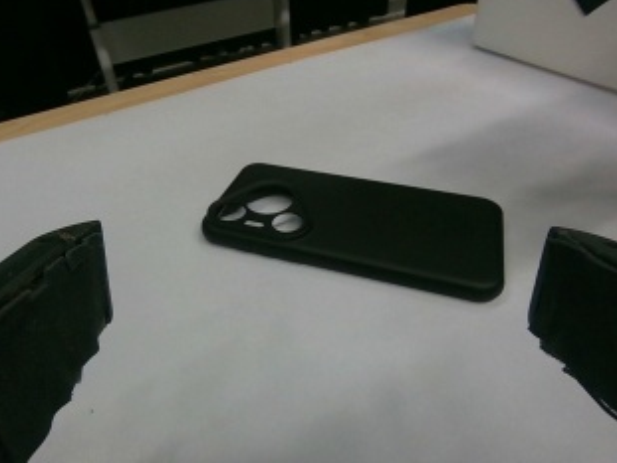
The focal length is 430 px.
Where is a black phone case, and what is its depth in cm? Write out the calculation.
Position in the image: (395, 233)
Endpoints: (222, 198), (502, 254)
Span in the image = sqrt((502 - 222)^2 + (254 - 198)^2) = 286 px
Real span ≈ 15.9 cm
Depth = focal length * real span / span in the image = 430 * 15.9 / 286 = 23.9 cm
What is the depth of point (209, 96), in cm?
41.4
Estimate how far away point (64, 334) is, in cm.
7.6
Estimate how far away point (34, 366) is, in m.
0.069
